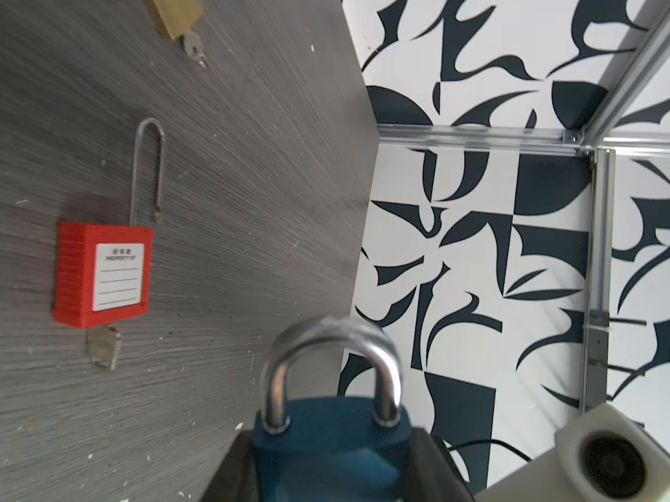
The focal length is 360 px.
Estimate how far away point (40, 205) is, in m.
0.16
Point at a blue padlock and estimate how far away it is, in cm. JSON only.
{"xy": [330, 446], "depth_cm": 8.2}
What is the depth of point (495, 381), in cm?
69.2
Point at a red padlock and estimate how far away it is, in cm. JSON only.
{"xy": [102, 279], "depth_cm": 17.2}
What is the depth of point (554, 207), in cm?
72.8
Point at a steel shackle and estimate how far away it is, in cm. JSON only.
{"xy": [327, 330], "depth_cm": 7.5}
